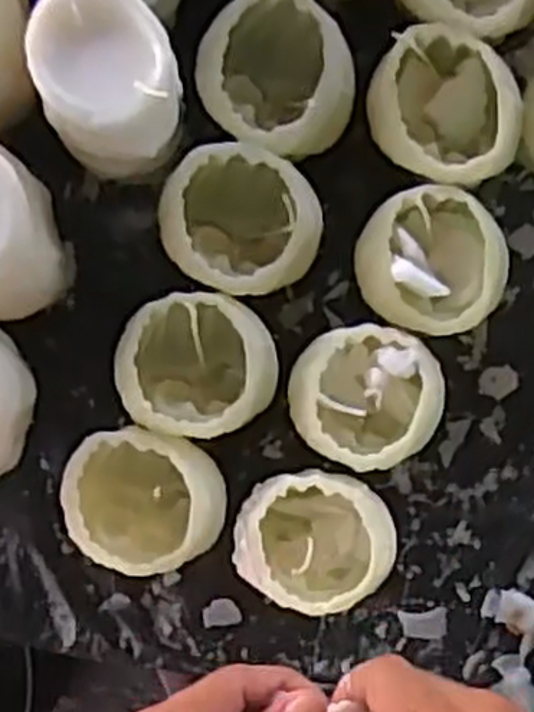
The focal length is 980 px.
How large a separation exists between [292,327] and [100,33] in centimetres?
18.0

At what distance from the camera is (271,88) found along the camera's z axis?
0.534m

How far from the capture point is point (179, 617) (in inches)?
21.00

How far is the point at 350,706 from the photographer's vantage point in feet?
1.232

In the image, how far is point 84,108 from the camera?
0.447 m

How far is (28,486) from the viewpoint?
0.533 m

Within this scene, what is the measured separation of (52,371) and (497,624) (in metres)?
0.282

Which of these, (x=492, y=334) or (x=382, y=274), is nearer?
(x=382, y=274)

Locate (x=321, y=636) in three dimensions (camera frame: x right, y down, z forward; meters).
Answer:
(0.030, 0.157, 0.536)

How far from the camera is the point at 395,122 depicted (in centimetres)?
50.1

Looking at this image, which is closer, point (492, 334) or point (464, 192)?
point (464, 192)

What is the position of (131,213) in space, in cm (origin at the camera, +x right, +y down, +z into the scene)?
(-7.1, -7.4, 56.2)

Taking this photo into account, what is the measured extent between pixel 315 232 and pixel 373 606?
207 mm

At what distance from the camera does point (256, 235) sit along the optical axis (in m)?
0.547

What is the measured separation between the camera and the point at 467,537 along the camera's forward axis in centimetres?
54.1

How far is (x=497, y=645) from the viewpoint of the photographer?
534 millimetres

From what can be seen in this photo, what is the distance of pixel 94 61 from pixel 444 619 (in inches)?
13.01

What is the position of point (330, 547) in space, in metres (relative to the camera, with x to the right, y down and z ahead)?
(0.032, 0.098, 0.494)

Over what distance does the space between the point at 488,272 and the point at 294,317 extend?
115 mm
